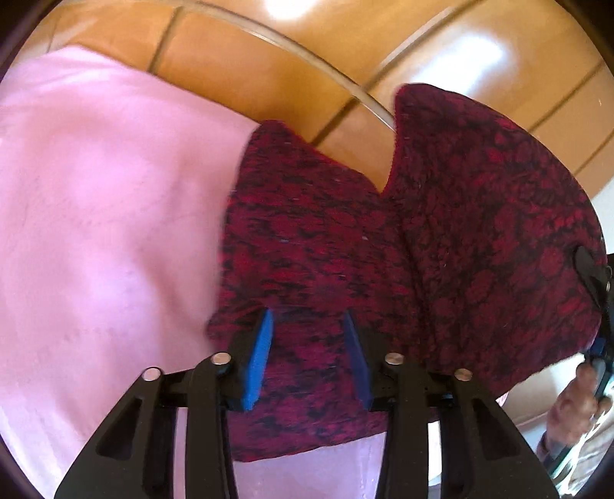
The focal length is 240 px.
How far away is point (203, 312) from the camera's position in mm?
145

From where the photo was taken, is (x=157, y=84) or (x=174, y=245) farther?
(x=157, y=84)

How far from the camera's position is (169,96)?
0.801 ft

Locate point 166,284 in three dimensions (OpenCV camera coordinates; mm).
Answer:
(-93, 19, 138)

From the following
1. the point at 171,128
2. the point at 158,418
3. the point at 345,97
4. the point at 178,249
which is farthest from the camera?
the point at 345,97

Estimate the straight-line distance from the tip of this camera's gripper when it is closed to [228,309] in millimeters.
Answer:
46

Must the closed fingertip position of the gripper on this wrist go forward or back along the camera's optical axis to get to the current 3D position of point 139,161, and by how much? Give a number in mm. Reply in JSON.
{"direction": "forward", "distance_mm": 32}

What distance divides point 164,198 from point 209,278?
0.256 feet

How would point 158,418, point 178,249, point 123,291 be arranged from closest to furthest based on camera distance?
point 158,418 < point 123,291 < point 178,249

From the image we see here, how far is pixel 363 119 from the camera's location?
0.399m

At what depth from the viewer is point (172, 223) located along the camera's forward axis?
161mm

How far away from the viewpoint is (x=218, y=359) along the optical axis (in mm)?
74

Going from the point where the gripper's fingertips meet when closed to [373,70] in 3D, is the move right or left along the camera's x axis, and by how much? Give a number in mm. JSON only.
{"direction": "right", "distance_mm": 120}

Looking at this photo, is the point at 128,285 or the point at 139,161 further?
the point at 139,161

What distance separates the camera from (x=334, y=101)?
369 mm

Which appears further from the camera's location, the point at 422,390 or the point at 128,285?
the point at 128,285

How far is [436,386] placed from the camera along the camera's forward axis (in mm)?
65

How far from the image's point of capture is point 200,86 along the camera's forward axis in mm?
320

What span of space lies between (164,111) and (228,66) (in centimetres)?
17.3

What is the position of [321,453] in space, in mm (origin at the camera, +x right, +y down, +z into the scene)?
(12, 151, 135)

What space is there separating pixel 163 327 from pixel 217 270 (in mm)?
59

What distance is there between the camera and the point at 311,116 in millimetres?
395

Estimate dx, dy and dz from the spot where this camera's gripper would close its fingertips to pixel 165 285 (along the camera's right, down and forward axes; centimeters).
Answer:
(-9.3, -1.6, 0.7)

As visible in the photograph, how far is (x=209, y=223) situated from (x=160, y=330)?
0.312ft

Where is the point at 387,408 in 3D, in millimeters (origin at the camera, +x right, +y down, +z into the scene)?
(27, 51, 64)

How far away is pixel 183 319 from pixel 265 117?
1.304 feet

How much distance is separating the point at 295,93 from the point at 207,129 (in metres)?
0.200
